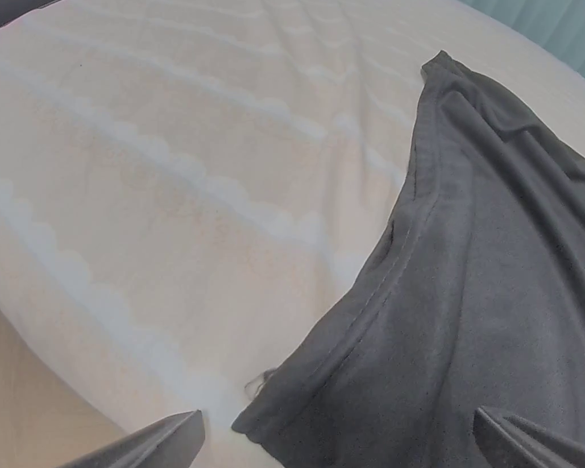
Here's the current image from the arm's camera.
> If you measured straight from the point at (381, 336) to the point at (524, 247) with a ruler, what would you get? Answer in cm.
12.1 cm.
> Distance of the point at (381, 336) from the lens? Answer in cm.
10.5 cm.
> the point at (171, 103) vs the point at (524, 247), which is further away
The point at (171, 103).
